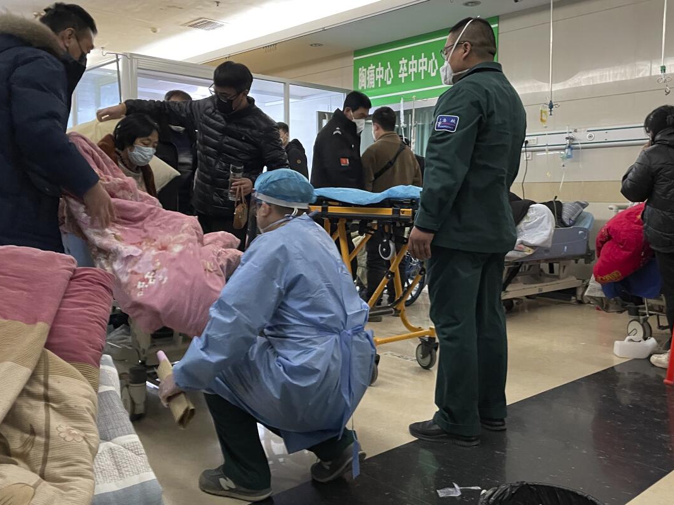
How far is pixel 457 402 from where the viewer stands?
2.30 m

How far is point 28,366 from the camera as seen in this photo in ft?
3.58

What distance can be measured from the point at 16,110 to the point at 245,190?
1246 millimetres

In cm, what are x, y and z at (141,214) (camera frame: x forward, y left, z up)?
(230, 76, 15)

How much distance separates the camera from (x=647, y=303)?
3.92 metres

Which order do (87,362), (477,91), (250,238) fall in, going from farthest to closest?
(250,238), (477,91), (87,362)

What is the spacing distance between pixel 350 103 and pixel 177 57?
18.9ft

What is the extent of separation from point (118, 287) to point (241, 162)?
3.68ft

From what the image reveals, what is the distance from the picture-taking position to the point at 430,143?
226 cm

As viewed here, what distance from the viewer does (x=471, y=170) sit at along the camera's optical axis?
2.28m

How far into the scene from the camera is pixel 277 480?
204 centimetres

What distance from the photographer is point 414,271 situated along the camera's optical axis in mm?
5428

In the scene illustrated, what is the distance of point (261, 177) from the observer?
1997 millimetres

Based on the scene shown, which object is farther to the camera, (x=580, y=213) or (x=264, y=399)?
(x=580, y=213)

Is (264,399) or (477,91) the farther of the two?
(477,91)

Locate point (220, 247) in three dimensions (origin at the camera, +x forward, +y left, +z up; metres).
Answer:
(2.43, 0.48, 0.02)

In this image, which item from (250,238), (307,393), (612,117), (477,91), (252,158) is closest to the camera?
(307,393)

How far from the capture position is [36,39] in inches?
71.5

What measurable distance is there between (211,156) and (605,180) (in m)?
4.14

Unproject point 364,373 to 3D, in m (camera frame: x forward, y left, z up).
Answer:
(1.88, -0.09, -0.39)

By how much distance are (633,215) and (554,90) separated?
257cm

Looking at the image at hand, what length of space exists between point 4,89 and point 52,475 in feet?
4.16

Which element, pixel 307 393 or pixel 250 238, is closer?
pixel 307 393
